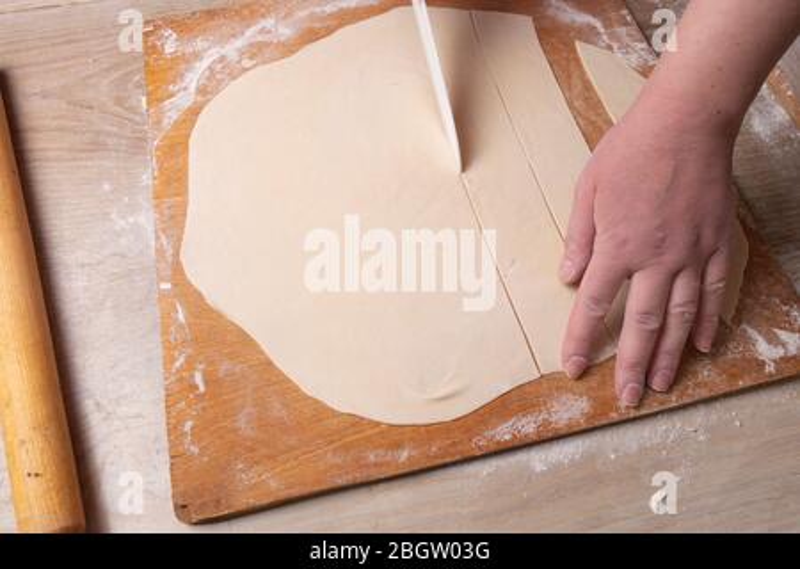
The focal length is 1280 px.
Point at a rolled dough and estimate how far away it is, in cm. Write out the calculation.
Location: (392, 187)
Endpoints: (374, 418), (406, 9)
Span in pixels = sqrt((406 - 374)^2 + (418 - 9)^2) = 410 px
True span: about 25.0 cm
Distance = focal length * true span / span in pixels = 1280 * 25.0 / 410 = 78.0 cm
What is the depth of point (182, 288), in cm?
75.6
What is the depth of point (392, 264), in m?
0.76
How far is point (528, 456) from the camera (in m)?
0.73
